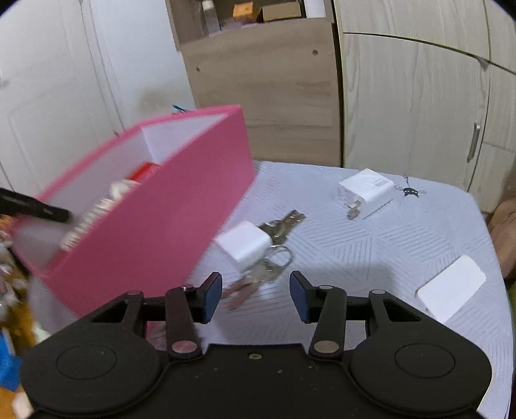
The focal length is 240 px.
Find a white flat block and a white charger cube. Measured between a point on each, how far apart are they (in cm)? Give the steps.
White flat block: pixel (451, 288), depth ~ 15.8 cm
White charger cube: pixel (244, 246), depth ~ 22.4 cm
Offset across the image ~ 19.1 cm
Depth offset = 22.4 - 15.8 = 6.6 cm
Distance = sqrt(offset across the image**2 + depth offset**2) = sqrt(19.1**2 + 6.6**2) = 20.2 cm
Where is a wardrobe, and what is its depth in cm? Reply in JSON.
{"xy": [412, 106], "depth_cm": 43.2}
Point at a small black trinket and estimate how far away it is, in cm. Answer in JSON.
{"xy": [410, 190], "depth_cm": 27.4}
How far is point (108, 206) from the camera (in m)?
0.288
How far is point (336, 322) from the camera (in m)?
0.069
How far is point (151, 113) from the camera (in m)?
1.252
